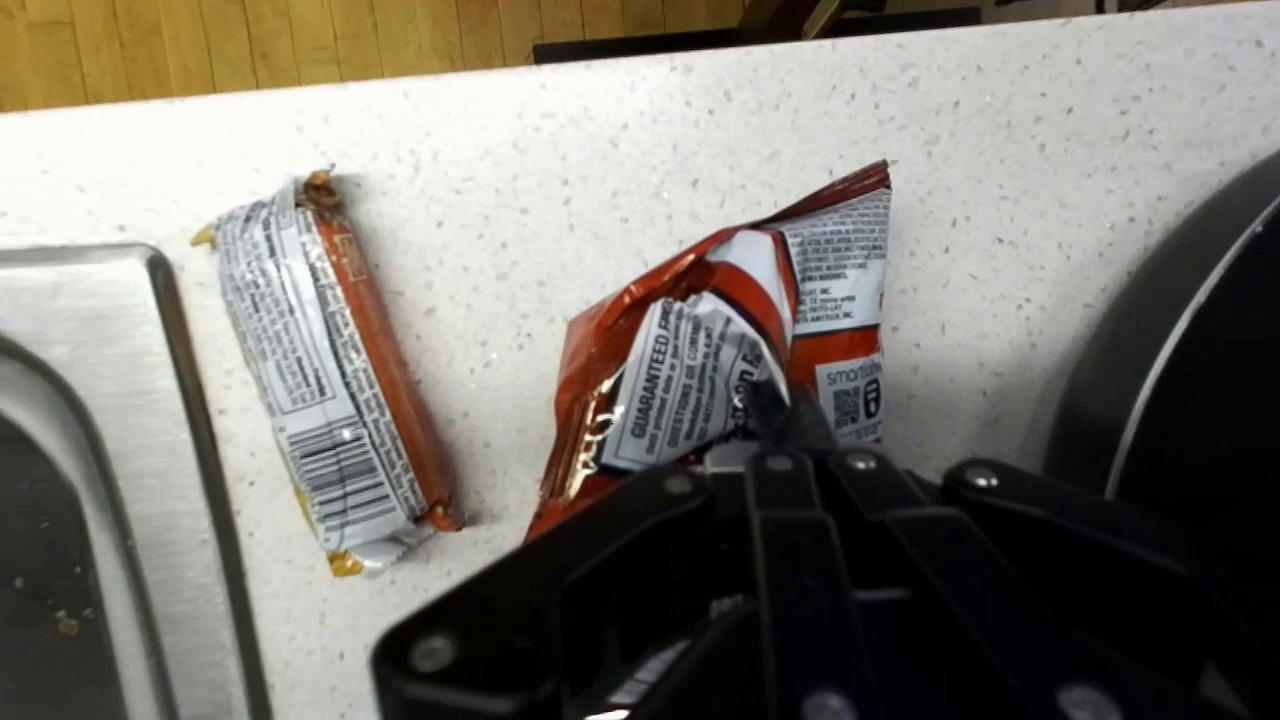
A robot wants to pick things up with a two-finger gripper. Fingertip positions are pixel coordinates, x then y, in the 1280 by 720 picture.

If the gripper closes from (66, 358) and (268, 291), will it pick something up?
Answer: No

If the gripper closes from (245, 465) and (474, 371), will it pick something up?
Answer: Yes

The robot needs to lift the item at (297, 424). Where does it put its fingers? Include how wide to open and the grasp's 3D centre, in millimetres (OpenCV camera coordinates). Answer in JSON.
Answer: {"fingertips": [[253, 410], [437, 338]], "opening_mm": 62, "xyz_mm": [-95, 7, 230]}

